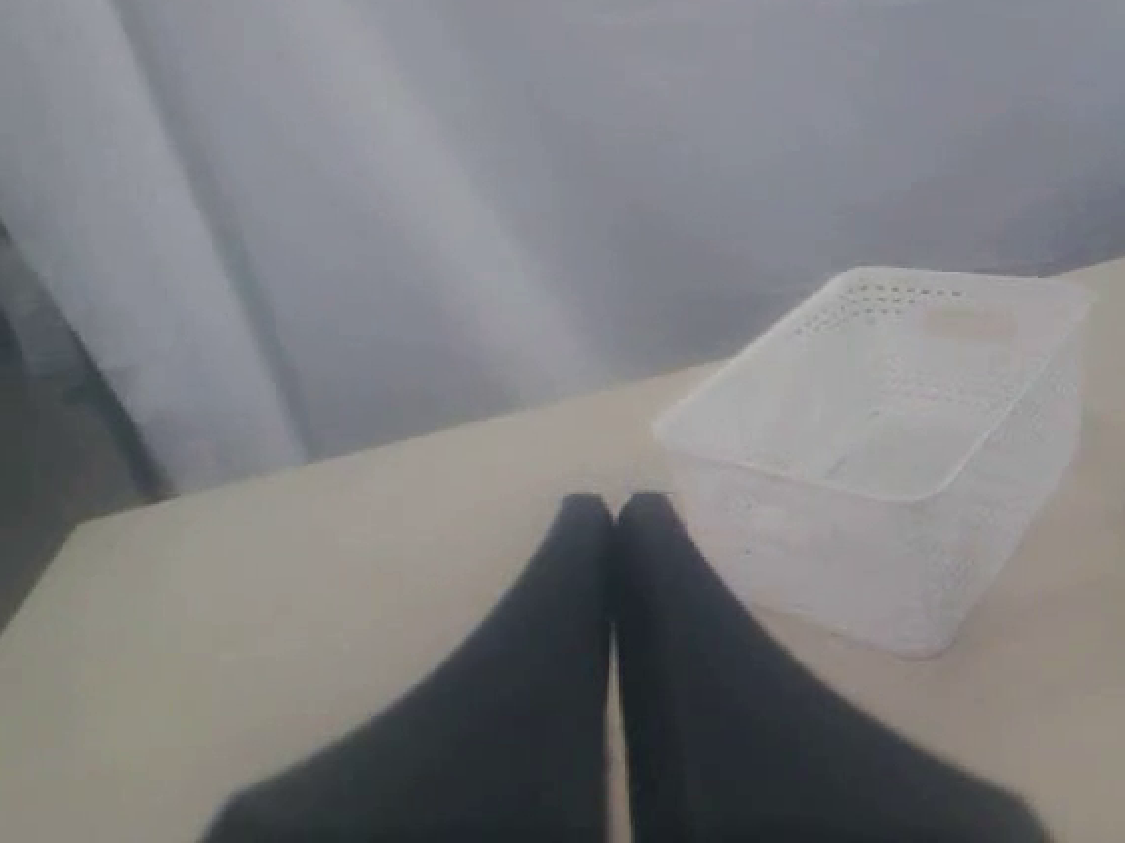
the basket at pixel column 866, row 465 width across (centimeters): 20.7
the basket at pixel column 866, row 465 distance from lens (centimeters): 56.2
